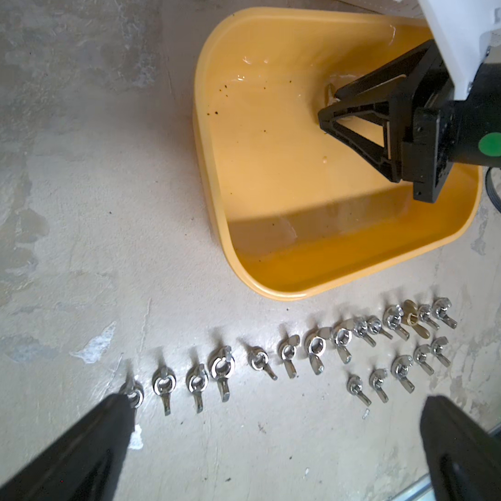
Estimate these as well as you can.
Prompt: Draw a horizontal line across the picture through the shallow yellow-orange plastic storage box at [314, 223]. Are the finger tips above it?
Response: No.

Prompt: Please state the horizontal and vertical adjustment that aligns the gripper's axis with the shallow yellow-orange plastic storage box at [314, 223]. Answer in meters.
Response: The gripper should go 0.030 meters to the right and 0.026 meters down.

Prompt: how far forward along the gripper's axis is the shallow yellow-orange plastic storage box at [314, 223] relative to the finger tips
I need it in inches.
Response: I'd say 7.4 inches.

